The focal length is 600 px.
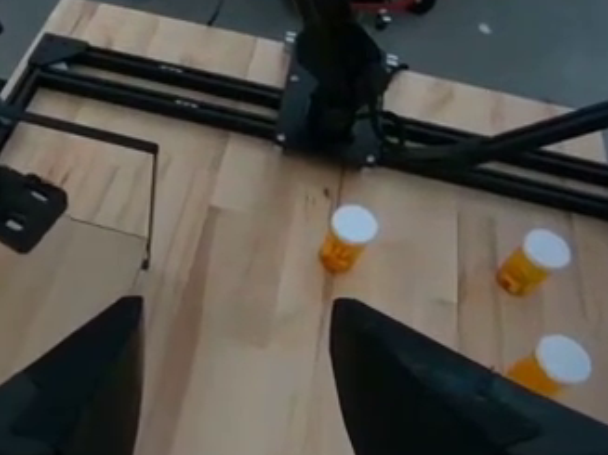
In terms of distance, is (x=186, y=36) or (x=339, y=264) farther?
(x=186, y=36)

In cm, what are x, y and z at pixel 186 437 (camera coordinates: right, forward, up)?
(-10.3, 51.7, -18.4)

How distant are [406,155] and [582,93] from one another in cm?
184.2

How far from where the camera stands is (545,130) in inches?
26.99

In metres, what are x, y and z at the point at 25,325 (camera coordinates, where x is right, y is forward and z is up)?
(-0.242, 0.490, -0.086)

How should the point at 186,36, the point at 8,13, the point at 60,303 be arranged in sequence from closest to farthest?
the point at 60,303, the point at 186,36, the point at 8,13

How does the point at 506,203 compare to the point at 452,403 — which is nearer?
the point at 452,403

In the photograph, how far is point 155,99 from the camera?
72.0cm

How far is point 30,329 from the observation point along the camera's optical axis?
0.489 meters

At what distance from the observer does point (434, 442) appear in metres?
0.076

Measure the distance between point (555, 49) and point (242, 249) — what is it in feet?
7.155

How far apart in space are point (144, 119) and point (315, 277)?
28.3cm

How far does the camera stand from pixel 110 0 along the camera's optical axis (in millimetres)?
2105

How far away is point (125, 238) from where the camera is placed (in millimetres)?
563

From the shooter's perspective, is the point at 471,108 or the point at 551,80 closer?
the point at 471,108

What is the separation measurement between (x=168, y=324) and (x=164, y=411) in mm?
86

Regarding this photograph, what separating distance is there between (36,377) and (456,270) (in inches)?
25.67

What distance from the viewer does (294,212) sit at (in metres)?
0.685

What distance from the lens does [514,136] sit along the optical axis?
0.701 meters

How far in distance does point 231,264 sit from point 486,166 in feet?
1.132

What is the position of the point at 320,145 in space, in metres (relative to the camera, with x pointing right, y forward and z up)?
(0.016, 0.730, 0.097)

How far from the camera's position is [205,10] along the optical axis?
216.3 centimetres

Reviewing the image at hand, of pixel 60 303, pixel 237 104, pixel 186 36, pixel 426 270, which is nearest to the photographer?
pixel 60 303
